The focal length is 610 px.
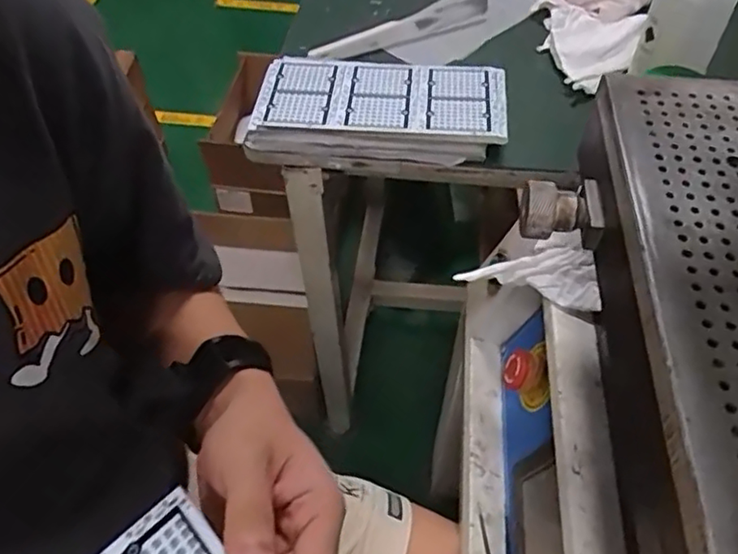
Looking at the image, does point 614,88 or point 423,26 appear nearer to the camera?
point 614,88

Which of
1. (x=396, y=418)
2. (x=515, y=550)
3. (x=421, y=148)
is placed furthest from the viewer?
(x=396, y=418)

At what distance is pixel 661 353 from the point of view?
10.02 inches

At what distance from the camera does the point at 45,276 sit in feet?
0.922

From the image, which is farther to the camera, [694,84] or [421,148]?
[421,148]

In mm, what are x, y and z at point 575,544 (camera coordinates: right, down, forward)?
(130, 169, 386)

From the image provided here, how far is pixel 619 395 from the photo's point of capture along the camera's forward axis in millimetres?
438

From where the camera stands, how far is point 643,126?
349 mm

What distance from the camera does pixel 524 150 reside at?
0.783 meters

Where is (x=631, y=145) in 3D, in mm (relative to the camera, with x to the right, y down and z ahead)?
(146, -73, 340)

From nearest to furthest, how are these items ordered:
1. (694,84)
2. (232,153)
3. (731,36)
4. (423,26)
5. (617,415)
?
1. (694,84)
2. (617,415)
3. (423,26)
4. (731,36)
5. (232,153)

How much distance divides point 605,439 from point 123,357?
33.0 cm

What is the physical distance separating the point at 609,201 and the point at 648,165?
34mm

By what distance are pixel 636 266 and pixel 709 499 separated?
11.5cm

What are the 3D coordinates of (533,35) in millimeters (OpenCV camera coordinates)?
(209, -306, 774)

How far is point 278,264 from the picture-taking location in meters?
1.327

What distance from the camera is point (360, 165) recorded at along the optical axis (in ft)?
2.116

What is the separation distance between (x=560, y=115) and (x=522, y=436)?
35.9 centimetres

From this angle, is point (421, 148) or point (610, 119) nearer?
point (610, 119)

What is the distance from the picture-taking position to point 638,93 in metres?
0.367

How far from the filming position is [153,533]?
28.2 centimetres

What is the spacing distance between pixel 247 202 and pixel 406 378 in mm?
541

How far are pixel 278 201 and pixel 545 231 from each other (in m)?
1.001
